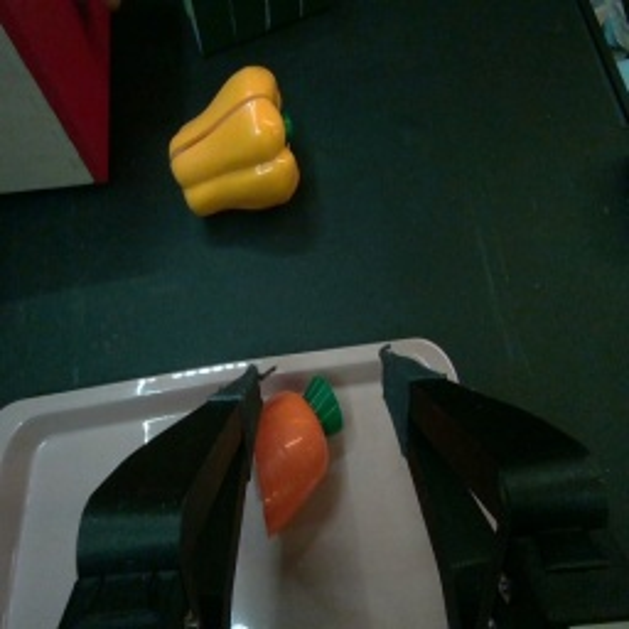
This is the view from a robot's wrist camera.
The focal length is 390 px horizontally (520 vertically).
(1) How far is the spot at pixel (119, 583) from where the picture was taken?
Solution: About 69 millimeters
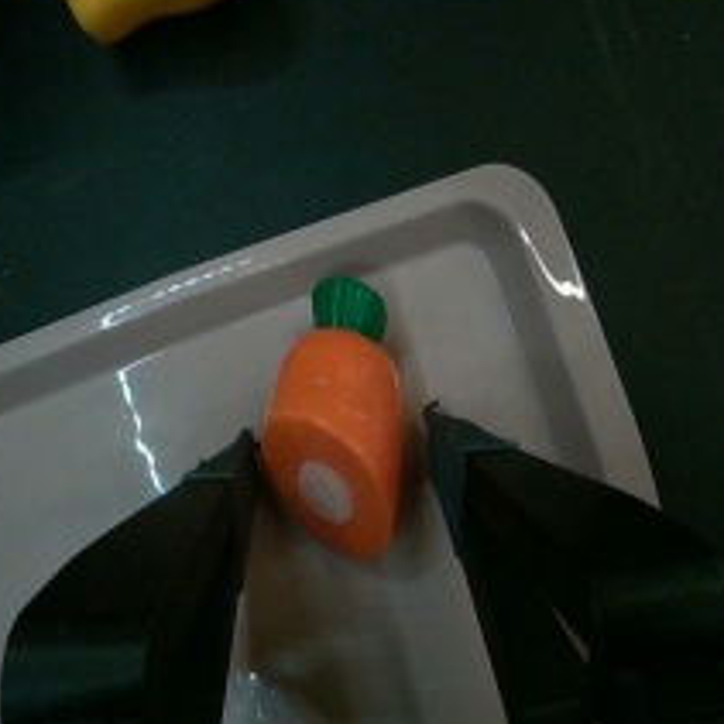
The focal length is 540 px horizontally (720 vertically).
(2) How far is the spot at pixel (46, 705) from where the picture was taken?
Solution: About 66 millimeters
